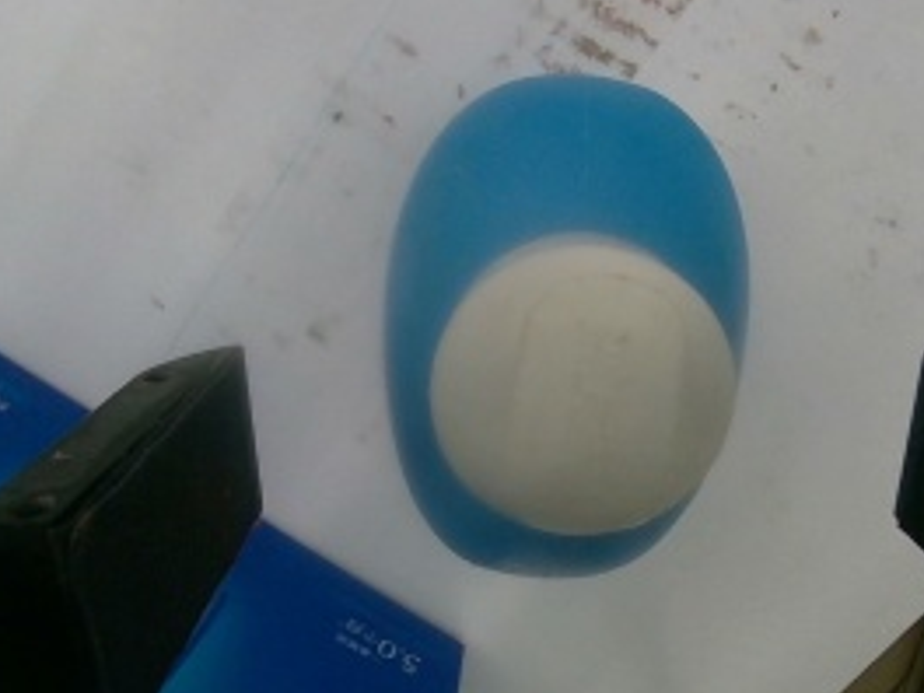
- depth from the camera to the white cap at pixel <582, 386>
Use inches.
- approximately 2.9 in
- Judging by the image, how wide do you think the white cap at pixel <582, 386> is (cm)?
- approximately 3.2 cm
